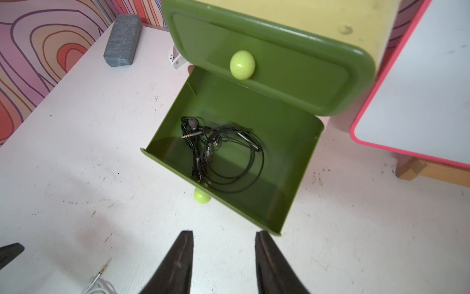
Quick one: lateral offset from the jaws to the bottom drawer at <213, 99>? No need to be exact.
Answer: left by 25 mm
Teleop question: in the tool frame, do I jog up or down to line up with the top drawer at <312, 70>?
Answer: up
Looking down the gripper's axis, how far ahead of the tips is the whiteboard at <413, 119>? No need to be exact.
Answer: about 154 mm
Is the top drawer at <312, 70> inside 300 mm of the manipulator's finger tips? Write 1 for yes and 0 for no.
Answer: 1
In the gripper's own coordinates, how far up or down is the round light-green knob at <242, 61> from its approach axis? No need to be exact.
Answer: up by 85 mm
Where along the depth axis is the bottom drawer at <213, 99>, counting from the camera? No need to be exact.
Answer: about 277 mm
